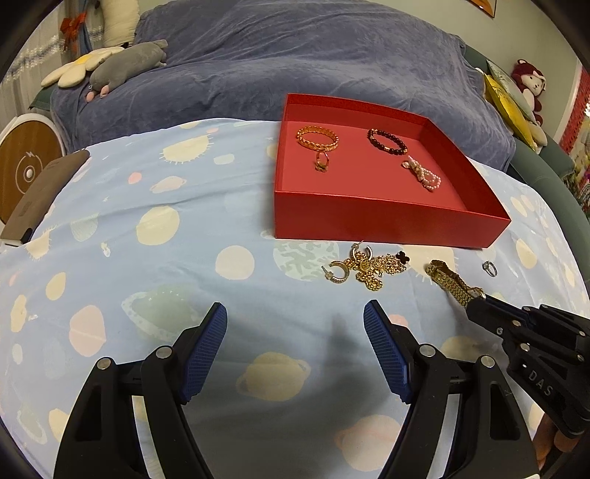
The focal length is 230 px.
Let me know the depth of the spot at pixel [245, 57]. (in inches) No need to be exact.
29in, roughly.

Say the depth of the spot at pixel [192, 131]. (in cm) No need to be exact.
28cm, roughly.

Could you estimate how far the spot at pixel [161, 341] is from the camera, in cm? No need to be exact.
It's roughly 12cm from the lens.

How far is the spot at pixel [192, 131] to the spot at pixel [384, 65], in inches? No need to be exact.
It comes to 40in.

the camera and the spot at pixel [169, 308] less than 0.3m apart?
yes

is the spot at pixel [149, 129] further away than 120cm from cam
no

